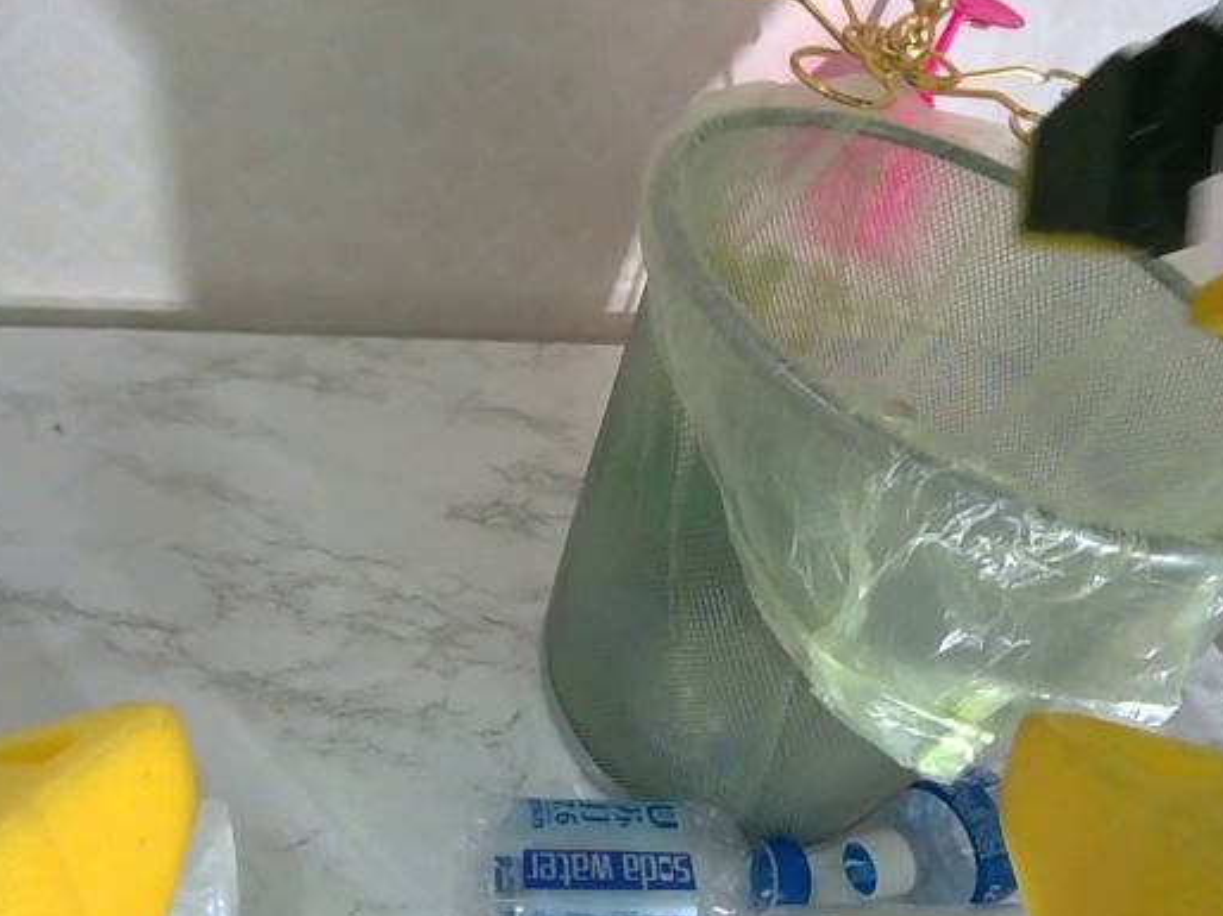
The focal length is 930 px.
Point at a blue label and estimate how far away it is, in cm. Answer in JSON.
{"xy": [553, 869], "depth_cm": 38.3}
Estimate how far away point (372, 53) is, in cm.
54.5
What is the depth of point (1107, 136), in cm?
27.7
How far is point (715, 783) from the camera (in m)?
0.420
